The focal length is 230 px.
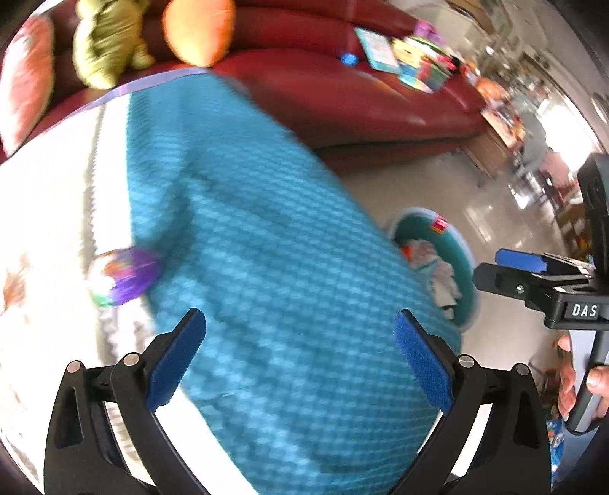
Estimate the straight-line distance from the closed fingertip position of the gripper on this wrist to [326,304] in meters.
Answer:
0.069

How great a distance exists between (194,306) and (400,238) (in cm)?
36.7

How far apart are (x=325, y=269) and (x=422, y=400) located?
17.2 centimetres

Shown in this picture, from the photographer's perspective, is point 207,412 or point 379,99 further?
point 379,99

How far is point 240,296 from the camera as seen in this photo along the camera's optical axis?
179 mm

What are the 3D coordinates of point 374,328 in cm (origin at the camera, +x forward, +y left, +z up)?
(19.3, -6.9, -7.2)

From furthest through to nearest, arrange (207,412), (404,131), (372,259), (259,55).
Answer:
(404,131) > (259,55) > (372,259) > (207,412)

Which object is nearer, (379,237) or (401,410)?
(401,410)

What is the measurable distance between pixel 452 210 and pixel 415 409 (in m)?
1.256

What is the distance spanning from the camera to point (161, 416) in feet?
0.385

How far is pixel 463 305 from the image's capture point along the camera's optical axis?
34.2cm

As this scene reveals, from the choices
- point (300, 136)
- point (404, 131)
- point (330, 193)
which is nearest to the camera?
point (330, 193)

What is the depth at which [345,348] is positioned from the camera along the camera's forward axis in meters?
0.179

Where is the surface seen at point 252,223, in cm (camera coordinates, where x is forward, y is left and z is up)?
(21.1, 4.2, 2.2)

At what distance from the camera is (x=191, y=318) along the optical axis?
0.091 m

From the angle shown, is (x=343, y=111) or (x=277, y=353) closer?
(x=277, y=353)

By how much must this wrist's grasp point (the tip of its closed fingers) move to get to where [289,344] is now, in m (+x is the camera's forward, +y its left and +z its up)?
(0.040, 0.007, -0.040)

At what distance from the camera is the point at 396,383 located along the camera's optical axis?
17.4cm

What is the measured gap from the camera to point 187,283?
6.77 inches

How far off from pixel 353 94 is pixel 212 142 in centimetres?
52.2

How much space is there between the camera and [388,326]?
0.197 meters

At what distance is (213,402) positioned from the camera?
0.447ft

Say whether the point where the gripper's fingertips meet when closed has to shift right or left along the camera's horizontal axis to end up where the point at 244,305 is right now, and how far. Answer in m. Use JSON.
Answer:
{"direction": "left", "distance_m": 0.042}

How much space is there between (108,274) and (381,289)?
0.237m

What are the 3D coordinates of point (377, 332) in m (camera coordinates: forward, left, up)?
(0.191, -0.071, -0.076)

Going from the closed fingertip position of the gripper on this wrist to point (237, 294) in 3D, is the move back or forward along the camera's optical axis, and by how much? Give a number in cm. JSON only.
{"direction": "forward", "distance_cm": 4.8}

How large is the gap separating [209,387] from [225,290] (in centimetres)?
7.8
